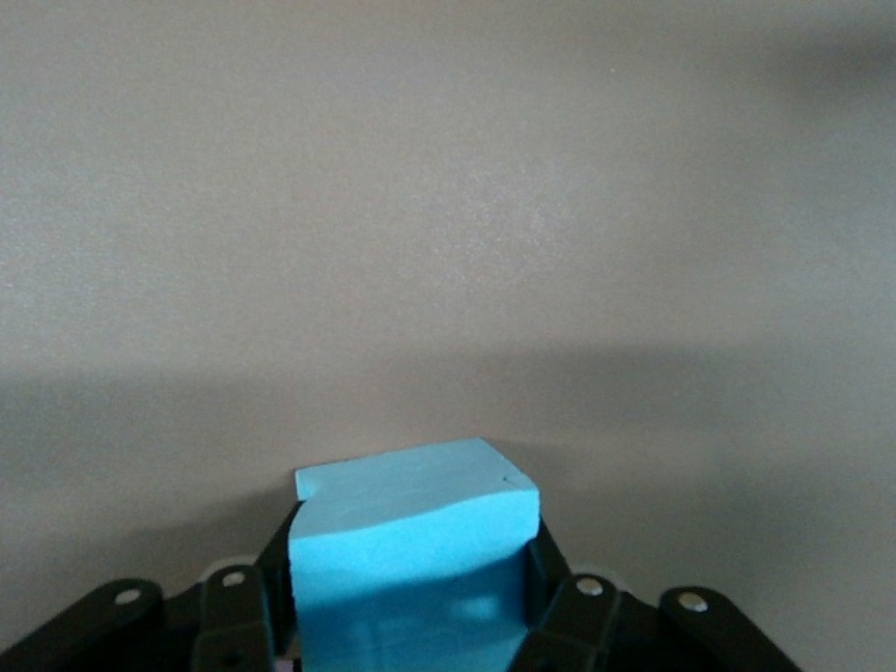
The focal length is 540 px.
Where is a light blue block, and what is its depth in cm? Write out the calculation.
Location: (409, 538)
Edge pixels: (290, 555), (521, 555)
Size in pixels = 521 - 290 = 231 px
Real size ≈ 5.5 cm
Distance from the camera = focal length * real size / size in pixels = 540 * 5.5 / 231 = 12.9 cm
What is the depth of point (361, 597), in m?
0.12
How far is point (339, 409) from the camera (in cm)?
17.4
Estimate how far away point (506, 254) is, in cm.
18.4
